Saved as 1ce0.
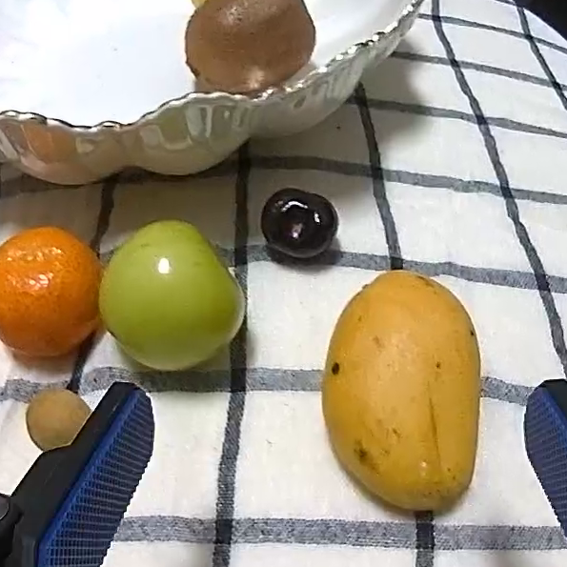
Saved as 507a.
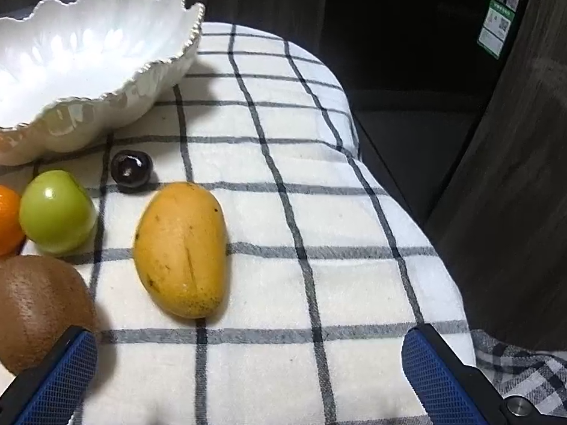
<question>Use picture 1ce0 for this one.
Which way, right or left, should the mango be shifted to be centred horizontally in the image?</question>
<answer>left</answer>
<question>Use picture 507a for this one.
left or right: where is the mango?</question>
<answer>left</answer>
